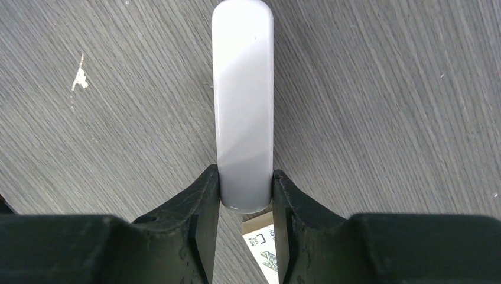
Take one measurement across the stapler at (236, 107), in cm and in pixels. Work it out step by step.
True size ≈ 2.7 cm
Edges: (214, 107), (273, 107)
Apparent size = 273 - 214 = 59 px
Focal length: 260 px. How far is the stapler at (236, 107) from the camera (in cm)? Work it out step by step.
Depth = focal length * true size / apparent size = 260 * 2.7 / 59 = 11.9 cm
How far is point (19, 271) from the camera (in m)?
0.030
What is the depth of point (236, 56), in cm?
11.5
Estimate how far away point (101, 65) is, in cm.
15.0
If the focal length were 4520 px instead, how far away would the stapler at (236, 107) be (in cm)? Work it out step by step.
Depth = focal length * true size / apparent size = 4520 * 2.7 / 59 = 206.8 cm
